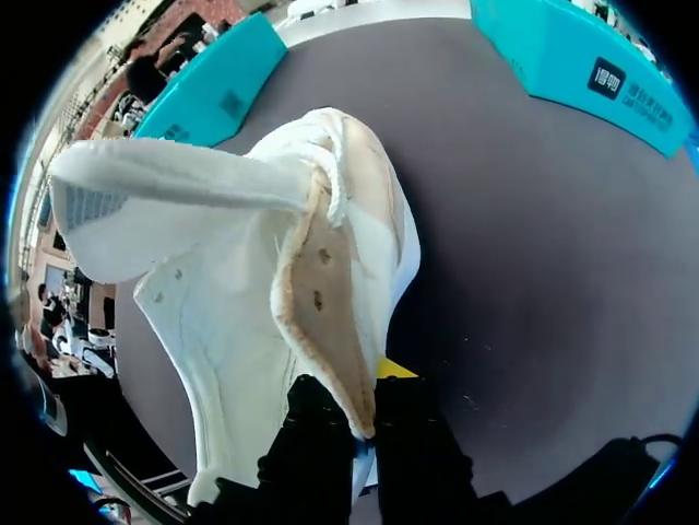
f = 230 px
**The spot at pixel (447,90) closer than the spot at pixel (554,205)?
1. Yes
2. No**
2

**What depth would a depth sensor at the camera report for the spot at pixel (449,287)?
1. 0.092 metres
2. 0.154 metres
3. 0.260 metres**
2

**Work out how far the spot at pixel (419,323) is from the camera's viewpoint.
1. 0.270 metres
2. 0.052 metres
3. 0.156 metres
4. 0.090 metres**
3

